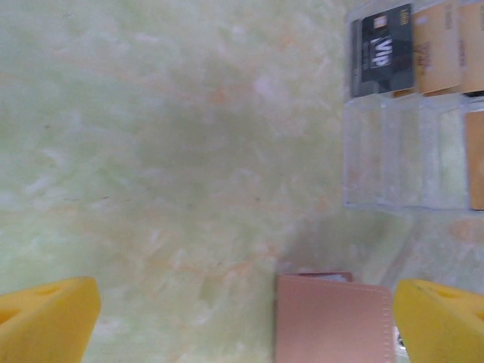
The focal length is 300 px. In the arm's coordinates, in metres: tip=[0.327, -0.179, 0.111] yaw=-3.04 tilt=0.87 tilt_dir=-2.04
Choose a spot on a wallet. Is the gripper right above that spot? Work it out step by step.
Wallet: pixel (336, 318)
Going straight down, the gripper lands at: (157, 256)
Gap right in the picture ≈ 0.112 m
Gap up in the picture ≈ -0.042 m
Picture right, in the arm's axes = (cos(yaw), sin(yaw)) = (cos(-3.04), sin(-3.04)) = (-0.995, -0.101)
Picture up, in the arm's axes = (-sin(yaw), cos(yaw)) = (0.101, -0.995)
Move = gap right × picture right + gap up × picture up = 0.112 × (-0.995, -0.101) + (-0.042) × (0.101, -0.995) = (-0.116, 0.030) m
New position = tip + move = (0.327, -0.179) + (-0.116, 0.030) = (0.211, -0.149) m
Distance to move = √((-0.116)² + 0.030²) = 0.120 m
Lined up (within 0.02 m)? 0.120 ≥ 0.02, so no
